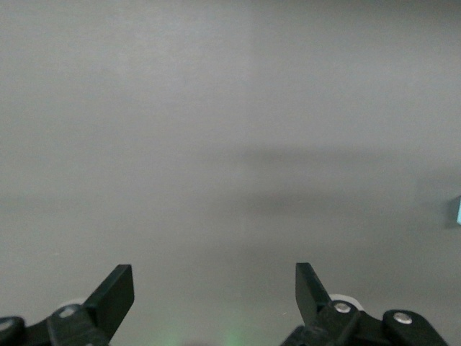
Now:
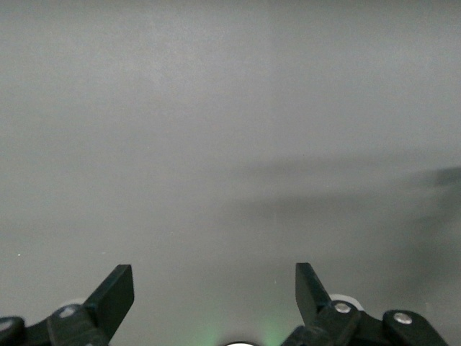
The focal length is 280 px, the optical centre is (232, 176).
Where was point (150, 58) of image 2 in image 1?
[116, 49]
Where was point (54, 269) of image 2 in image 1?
[3, 266]
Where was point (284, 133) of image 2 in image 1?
[257, 142]
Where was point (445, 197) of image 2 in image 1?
[416, 218]
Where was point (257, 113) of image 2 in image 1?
[230, 118]
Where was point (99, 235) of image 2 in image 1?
[54, 233]
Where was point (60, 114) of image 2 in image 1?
[12, 101]
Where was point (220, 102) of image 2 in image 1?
[192, 104]
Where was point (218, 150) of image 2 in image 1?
[187, 154]
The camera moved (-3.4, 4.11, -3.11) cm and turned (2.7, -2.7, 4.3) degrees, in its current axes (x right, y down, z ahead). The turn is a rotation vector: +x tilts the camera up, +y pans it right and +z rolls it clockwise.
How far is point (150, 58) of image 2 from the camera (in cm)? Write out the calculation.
In image 1: (116, 49)
Lens distortion: small
Without the rotation = (116, 49) rotated by (-2.7, 2.7, -4.3) degrees = (125, 75)
Disparity in x = 125 - 150 = -25 px
Pixels from centre = 125 - 232 = -107 px
Depth = (focal length · move right - pixels from centre · move ahead) / disparity = (280 · (-3.4) - (-107) · (-3.11)) / (-25) = (-952 - 332.77) / (-25) = -1284.77 / (-25) = 51.4 cm
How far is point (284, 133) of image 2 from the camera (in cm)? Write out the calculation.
In image 1: (257, 142)
Lens distortion: small
Without the rotation = (257, 142) rotated by (-2.7, 2.7, -4.3) degrees = (268, 153)
Disparity in y = 153 - 133 = 20 px
Pixels from centre = 153 - 176 = -23 px
Depth = (focal length · move down - pixels from centre · move ahead) / disparity = (280 · 4.11 - (-23) · (-3.11)) / 20 = (1150.8 - 71.53) / 20 = 1079.27 / 20 = 54.0 cm
